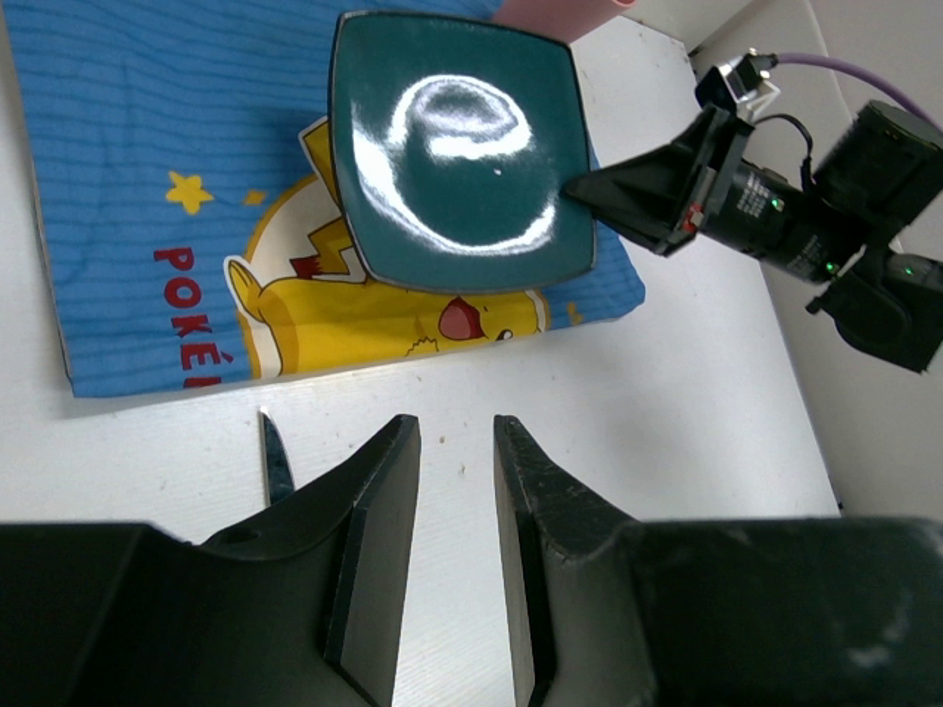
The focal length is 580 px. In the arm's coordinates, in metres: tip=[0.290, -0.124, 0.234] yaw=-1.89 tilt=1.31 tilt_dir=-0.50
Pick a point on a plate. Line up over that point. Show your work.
Plate: at (460, 140)
Spot straight below the gripper: (239, 511)
Offset right in the image ≈ 0.083 m
Offset up in the image ≈ 0.230 m
Image right, in the arm's axes = (cos(yaw), sin(yaw)) = (cos(-1.89), sin(-1.89)) = (-0.314, -0.949)
Image up, in the arm's axes = (-sin(yaw), cos(yaw)) = (0.949, -0.314)
Move = offset right · image right + offset up · image up = 0.083 · (-0.314, -0.949) + 0.230 · (0.949, -0.314) = (0.192, -0.151) m
Goal = tip + move = (0.290, -0.124) + (0.192, -0.151) = (0.482, -0.275) m
Distance to move = √(0.192² + (-0.151)²) = 0.244 m
Lined up before moving (within 0.02 m)? 0.244 ≥ 0.02, so no
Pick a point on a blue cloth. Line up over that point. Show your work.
Blue cloth: at (142, 89)
Spot straight below the gripper: (239, 511)
Offset right in the image ≈ -0.094 m
Offset up in the image ≈ 0.237 m
Image right, in the arm's axes = (cos(yaw), sin(yaw)) = (cos(-1.89), sin(-1.89)) = (-0.314, -0.949)
Image up, in the arm's axes = (-sin(yaw), cos(yaw)) = (0.949, -0.314)
Move = offset right · image right + offset up · image up = -0.094 · (-0.314, -0.949) + 0.237 · (0.949, -0.314) = (0.254, 0.015) m
Goal = tip + move = (0.290, -0.124) + (0.254, 0.015) = (0.544, -0.109) m
Distance to move = √(0.254² + 0.015²) = 0.254 m
Lined up before moving (within 0.02 m)? 0.254 ≥ 0.02, so no
